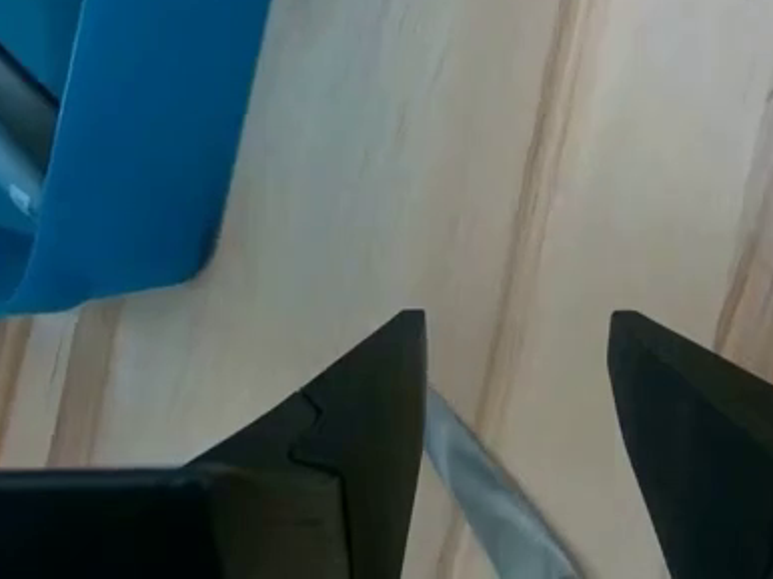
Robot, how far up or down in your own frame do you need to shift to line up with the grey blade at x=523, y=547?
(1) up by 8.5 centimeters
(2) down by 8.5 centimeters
(2)
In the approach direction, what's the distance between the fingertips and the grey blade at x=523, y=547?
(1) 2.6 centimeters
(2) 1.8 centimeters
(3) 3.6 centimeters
(3)
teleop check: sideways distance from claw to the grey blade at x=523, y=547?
right by 0.7 centimeters
